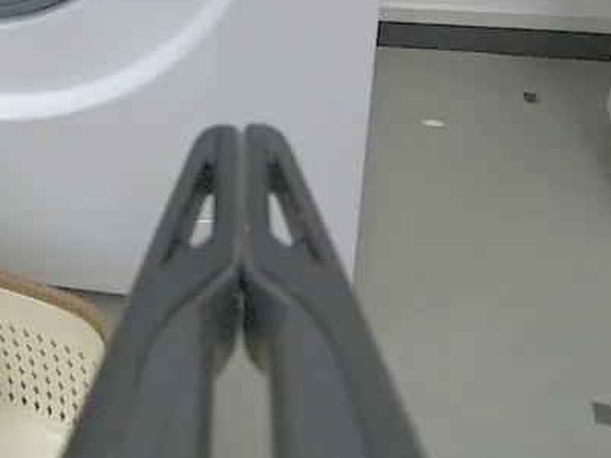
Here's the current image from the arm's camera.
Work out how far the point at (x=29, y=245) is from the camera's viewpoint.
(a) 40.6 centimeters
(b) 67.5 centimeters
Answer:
b
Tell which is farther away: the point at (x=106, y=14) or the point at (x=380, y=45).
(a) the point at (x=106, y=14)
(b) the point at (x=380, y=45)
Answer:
b
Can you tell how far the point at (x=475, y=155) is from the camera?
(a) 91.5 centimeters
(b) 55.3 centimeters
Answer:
a
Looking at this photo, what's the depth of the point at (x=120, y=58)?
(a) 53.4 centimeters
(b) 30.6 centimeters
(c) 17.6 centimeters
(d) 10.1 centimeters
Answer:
a
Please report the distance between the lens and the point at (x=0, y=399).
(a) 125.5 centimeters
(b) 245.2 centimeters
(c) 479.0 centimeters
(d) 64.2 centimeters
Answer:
d
